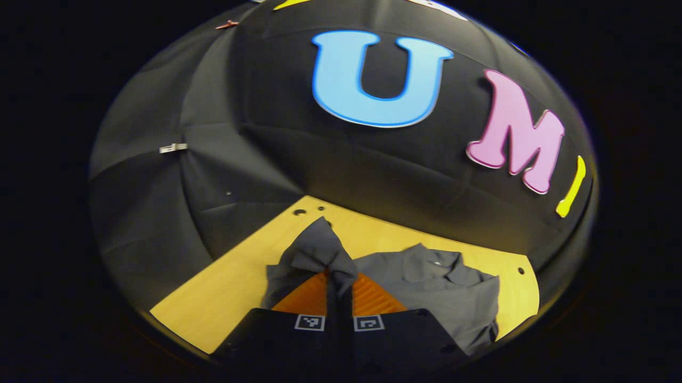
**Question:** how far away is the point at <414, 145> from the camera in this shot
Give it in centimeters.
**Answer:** Roughly 35.8 cm.

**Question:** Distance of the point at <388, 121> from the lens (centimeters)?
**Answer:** Roughly 33.9 cm.

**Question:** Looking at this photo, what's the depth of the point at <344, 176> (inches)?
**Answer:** Roughly 19.5 in.

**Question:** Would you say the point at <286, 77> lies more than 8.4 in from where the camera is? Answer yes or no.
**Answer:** Yes.

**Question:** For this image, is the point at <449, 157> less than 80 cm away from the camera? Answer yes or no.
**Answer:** Yes.

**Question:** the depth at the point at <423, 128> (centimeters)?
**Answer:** Roughly 32.5 cm.

